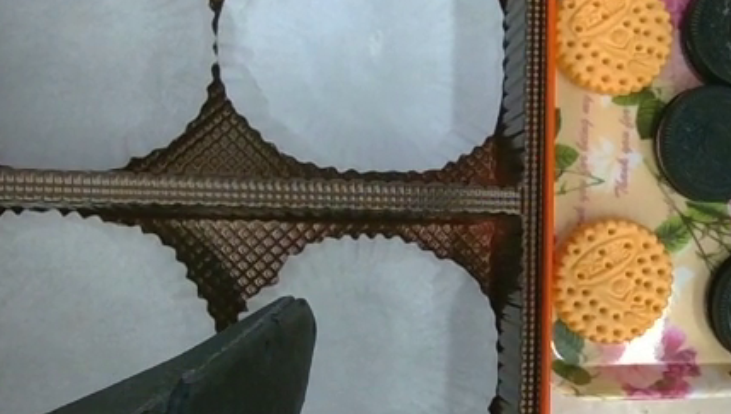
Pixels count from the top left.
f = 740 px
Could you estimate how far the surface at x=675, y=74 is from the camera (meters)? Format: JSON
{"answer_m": 0.280}
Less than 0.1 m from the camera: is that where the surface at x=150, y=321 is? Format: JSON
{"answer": false}
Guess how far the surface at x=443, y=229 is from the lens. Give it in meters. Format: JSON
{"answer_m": 0.272}
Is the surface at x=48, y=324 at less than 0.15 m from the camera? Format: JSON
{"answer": false}
